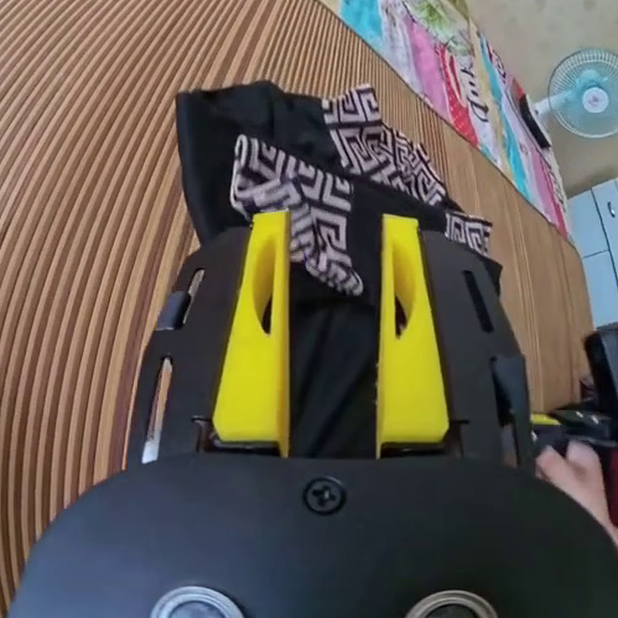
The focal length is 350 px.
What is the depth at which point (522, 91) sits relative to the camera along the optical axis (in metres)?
1.292

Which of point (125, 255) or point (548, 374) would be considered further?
point (548, 374)

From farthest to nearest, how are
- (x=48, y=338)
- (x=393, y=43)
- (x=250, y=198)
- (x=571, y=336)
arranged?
(x=571, y=336), (x=393, y=43), (x=250, y=198), (x=48, y=338)

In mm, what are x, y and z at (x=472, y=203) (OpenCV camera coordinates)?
(338, -207, 645)

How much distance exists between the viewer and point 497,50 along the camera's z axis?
3.737 feet

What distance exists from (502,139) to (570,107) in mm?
623

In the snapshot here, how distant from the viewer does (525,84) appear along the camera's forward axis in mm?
1299

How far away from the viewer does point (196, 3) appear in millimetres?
297

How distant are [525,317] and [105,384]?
31.49 inches

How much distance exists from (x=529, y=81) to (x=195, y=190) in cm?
186.3

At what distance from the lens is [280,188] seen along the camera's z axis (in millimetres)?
321

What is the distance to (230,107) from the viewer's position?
0.300 meters

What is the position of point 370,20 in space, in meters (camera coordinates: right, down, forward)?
(0.122, -0.588, 0.546)

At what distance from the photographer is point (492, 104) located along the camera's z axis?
0.912m

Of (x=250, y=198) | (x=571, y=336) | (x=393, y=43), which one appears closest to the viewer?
(x=250, y=198)

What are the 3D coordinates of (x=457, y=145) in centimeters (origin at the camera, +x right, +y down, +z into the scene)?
(33.1, -35.1, 66.6)

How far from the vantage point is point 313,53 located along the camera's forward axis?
0.414 metres

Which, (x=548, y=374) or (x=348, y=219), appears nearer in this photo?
(x=348, y=219)

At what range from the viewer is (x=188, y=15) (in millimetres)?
291

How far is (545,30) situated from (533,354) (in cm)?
144.1

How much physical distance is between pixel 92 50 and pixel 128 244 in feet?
0.629

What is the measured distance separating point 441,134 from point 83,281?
2.278 feet
